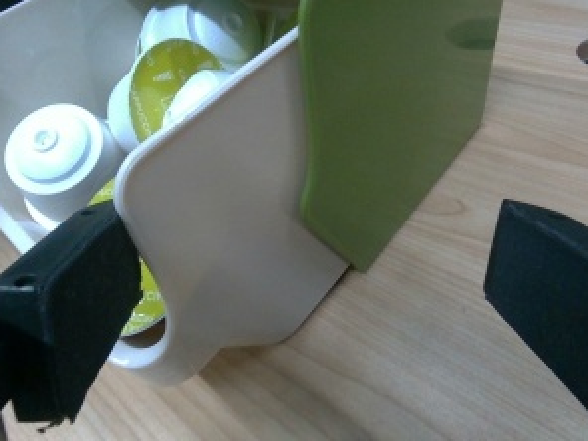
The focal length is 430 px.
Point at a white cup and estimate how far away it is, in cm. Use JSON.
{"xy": [64, 155], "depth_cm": 15.6}
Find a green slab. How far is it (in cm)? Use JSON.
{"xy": [398, 18], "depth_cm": 12.8}
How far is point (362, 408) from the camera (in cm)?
15.0
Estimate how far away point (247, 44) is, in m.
0.175
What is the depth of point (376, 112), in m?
0.139
